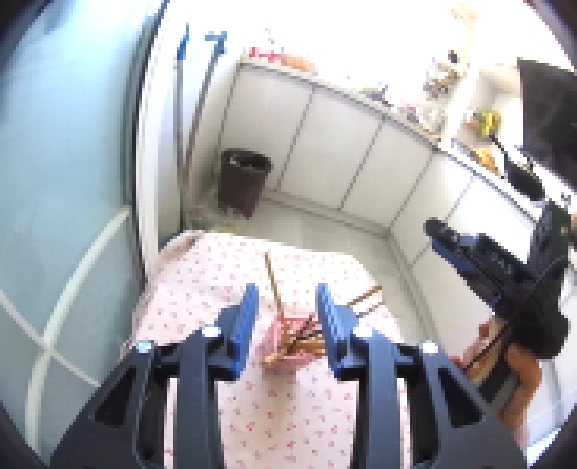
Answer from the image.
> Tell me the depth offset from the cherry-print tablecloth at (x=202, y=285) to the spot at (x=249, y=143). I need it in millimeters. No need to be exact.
669 mm
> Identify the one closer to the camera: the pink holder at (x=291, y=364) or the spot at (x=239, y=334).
The spot at (x=239, y=334)
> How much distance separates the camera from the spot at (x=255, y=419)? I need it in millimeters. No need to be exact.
272 mm
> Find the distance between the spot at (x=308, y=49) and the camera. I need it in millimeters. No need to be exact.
1225 mm
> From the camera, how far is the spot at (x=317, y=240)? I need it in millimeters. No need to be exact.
1216 mm
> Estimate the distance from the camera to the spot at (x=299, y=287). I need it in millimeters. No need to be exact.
536 mm
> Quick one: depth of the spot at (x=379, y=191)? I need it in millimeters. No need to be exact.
1278 mm
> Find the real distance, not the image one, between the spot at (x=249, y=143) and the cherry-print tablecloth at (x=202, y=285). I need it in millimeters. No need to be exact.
905 mm
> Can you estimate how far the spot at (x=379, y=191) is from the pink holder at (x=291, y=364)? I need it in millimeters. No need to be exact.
1210 mm
